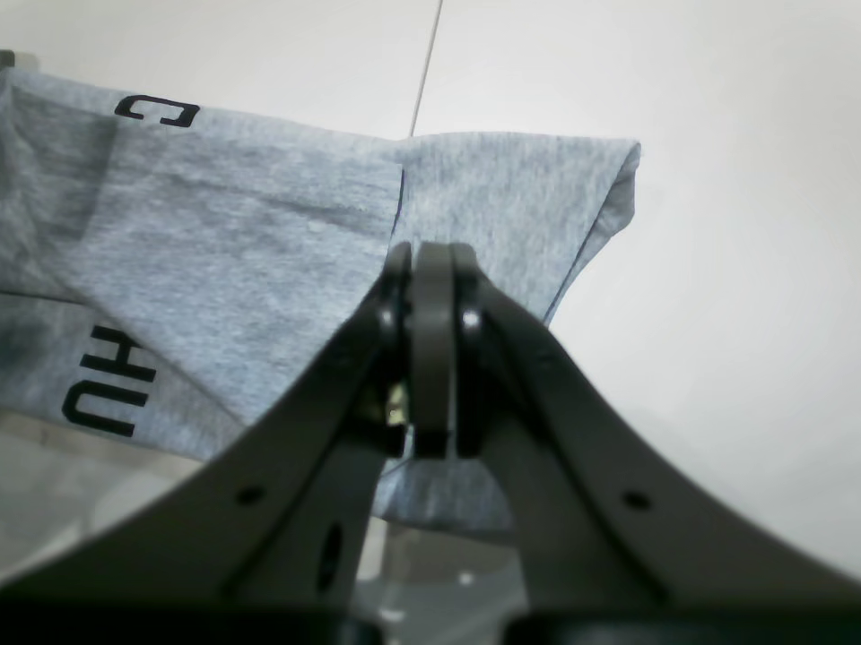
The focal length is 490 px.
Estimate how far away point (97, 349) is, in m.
0.228
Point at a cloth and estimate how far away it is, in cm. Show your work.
Pixel: (182, 227)
Endpoints: (188, 455), (252, 114)
Apparent size = sqrt((252 - 188)^2 + (455 - 114)^2) = 347 px
True size: about 15.6 cm
Depth = focal length * true size / apparent size = 490 * 15.6 / 347 = 22.0 cm
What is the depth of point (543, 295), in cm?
20.7
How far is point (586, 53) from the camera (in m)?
0.226
